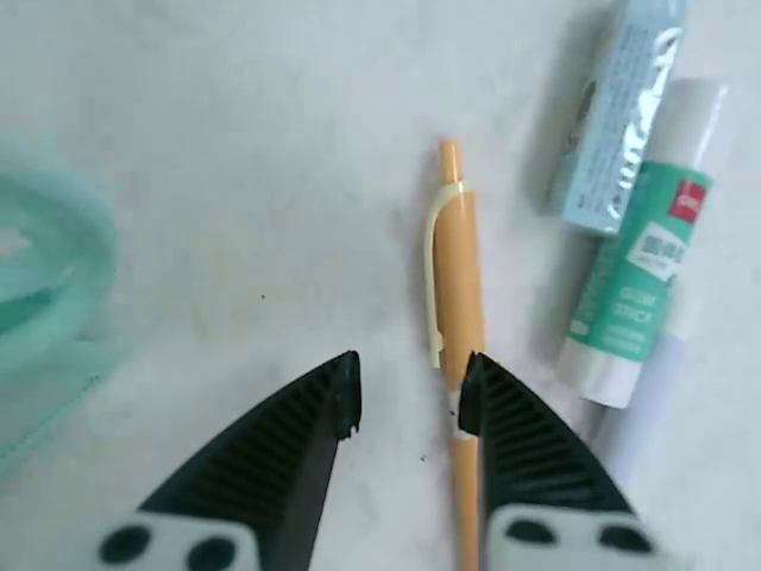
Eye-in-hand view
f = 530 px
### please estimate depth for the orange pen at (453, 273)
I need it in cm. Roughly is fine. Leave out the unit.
14

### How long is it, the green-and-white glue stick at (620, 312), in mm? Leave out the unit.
82

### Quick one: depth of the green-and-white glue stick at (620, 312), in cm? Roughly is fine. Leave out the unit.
13

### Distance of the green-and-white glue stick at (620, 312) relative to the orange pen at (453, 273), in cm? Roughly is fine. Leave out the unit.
4

